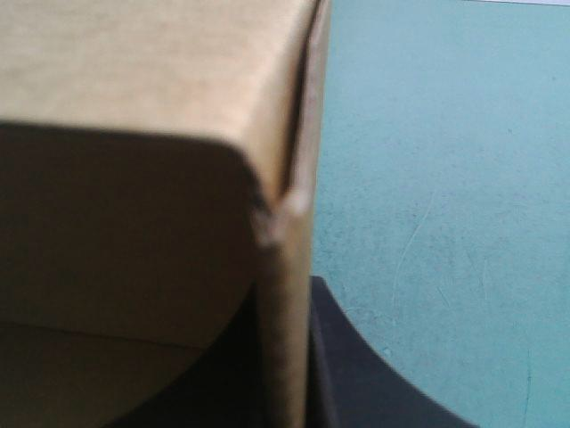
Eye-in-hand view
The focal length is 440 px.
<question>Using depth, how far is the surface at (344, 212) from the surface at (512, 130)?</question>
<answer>approx. 0.147 m</answer>
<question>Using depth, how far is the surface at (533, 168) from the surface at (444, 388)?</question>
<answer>approx. 0.167 m</answer>
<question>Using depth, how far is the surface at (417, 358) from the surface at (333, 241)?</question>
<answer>approx. 0.077 m</answer>
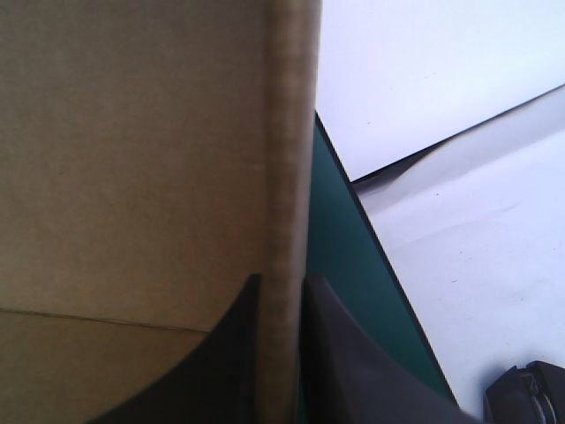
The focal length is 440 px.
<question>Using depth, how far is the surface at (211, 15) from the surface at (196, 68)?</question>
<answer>approx. 0.019 m</answer>
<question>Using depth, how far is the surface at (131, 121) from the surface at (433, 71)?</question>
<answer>approx. 0.148 m</answer>
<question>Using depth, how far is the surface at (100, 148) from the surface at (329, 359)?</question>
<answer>approx. 0.124 m</answer>
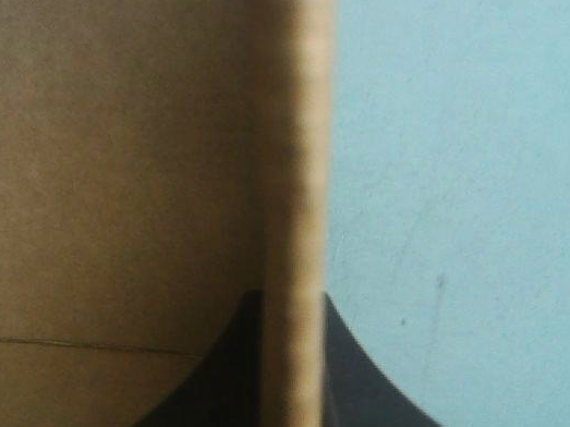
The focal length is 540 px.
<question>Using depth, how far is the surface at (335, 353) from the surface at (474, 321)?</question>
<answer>approx. 0.298 m</answer>
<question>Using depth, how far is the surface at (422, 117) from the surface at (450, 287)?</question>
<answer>approx. 0.120 m</answer>
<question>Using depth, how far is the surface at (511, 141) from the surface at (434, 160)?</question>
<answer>approx. 0.061 m</answer>
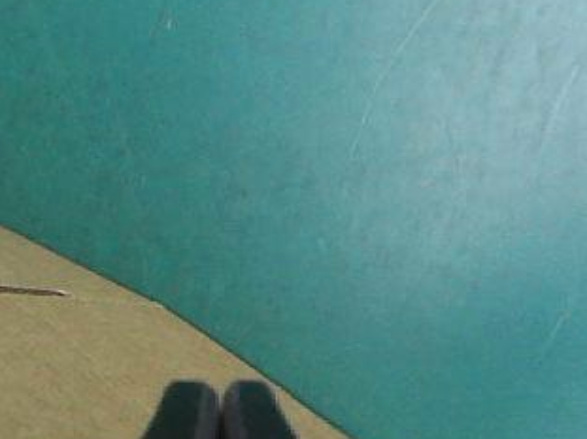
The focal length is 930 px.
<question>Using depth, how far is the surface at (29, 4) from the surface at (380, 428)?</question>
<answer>approx. 0.175 m</answer>
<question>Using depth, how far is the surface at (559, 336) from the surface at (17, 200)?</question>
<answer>approx. 0.172 m</answer>
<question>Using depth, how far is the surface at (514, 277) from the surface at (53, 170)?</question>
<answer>approx. 0.146 m</answer>
